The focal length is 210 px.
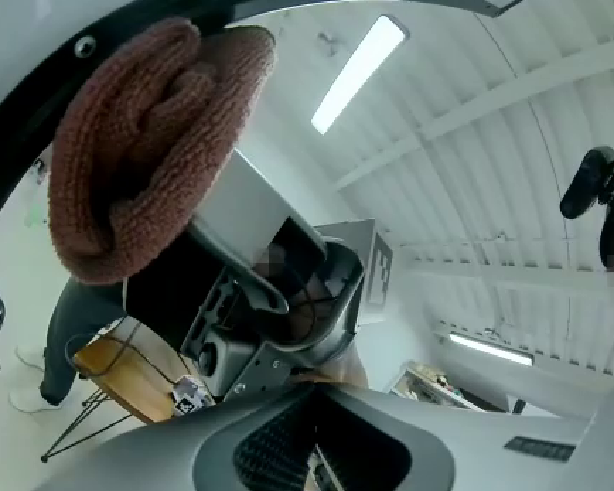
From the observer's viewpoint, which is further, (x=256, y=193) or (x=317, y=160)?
(x=317, y=160)

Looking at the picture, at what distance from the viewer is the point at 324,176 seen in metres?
2.63

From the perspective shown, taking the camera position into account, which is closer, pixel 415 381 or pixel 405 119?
pixel 405 119

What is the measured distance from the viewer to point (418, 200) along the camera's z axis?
209.6 cm

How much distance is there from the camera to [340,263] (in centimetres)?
12.3

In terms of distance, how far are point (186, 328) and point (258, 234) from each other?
0.267 ft

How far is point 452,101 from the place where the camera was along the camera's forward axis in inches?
46.23

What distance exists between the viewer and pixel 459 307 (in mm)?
2630

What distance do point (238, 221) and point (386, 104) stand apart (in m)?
2.04

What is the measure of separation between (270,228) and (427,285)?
134.36 inches

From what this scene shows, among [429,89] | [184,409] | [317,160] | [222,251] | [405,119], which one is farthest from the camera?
[317,160]

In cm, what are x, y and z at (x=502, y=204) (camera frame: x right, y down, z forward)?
(154.7, -37.9, 133.5)

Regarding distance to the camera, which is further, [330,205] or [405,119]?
[330,205]

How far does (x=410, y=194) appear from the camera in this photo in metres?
2.12

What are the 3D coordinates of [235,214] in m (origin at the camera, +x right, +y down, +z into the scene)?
(-0.033, -0.015, 0.096)

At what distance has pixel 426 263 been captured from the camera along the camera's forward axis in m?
2.53

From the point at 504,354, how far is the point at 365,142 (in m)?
2.87

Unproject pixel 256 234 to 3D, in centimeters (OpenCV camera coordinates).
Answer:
(-2.4, -0.6, 10.1)

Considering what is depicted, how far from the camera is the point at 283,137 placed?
2.48m

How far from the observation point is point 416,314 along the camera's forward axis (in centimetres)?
298.7

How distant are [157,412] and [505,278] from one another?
101.29 inches

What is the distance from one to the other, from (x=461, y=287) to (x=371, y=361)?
1589mm

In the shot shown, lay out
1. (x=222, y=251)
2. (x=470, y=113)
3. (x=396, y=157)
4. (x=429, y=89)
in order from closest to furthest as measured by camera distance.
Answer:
1. (x=222, y=251)
2. (x=470, y=113)
3. (x=429, y=89)
4. (x=396, y=157)
